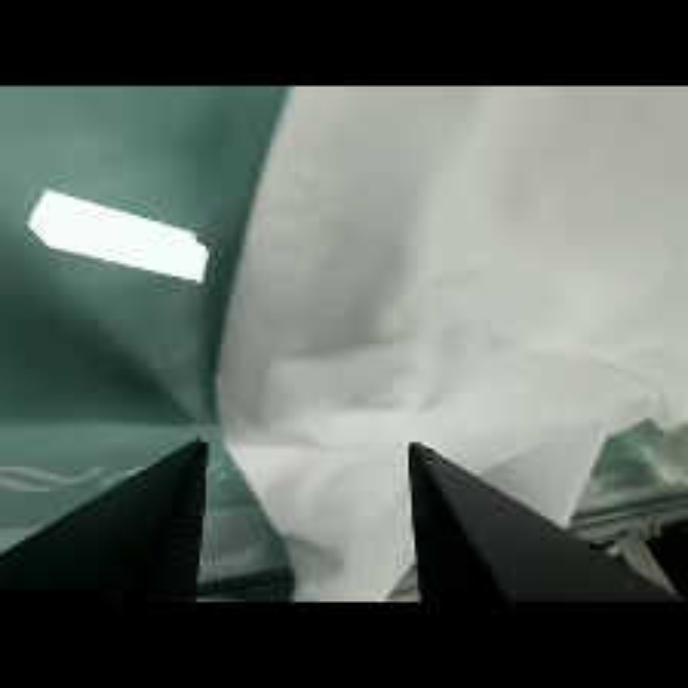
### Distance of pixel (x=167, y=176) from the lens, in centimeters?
~11.8 centimeters

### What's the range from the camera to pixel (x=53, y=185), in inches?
~4.3 inches

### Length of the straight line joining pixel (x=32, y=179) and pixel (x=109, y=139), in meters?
~0.013 meters

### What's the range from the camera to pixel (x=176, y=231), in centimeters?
~12.8 centimeters

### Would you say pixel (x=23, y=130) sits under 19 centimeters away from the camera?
yes

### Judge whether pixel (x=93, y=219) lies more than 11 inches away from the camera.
no

